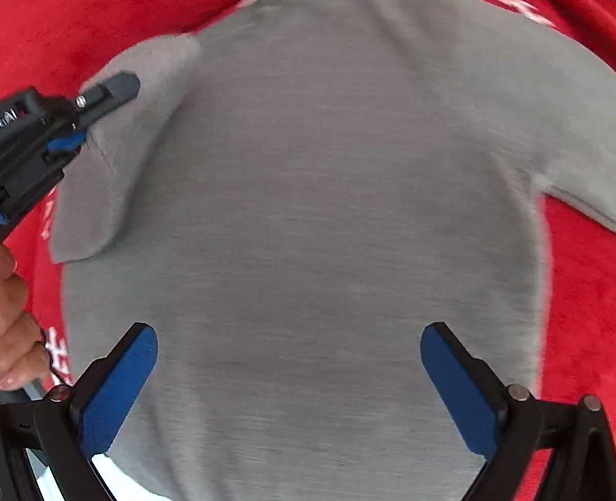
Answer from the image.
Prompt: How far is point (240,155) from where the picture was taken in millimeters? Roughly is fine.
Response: roughly 211 mm

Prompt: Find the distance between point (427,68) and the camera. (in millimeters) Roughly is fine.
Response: roughly 164 mm

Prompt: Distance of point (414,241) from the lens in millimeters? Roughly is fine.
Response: roughly 159 mm

